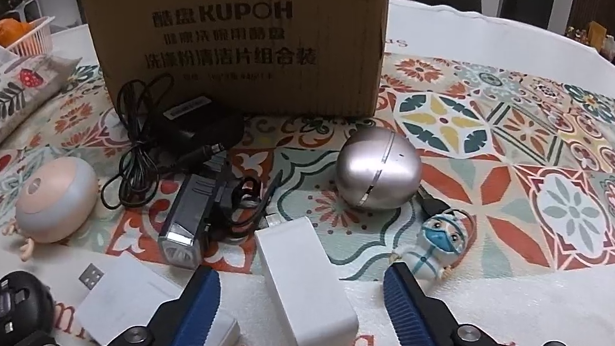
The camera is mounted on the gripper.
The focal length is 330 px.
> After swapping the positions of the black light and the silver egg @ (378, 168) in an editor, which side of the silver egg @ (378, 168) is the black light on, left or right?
right
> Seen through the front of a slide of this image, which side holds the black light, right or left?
left
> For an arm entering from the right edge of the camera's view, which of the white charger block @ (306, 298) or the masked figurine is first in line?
the masked figurine
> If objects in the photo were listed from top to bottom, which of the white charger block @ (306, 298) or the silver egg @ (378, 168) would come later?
the white charger block
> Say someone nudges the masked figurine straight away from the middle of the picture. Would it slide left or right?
right
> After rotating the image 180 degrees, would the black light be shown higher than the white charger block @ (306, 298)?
no
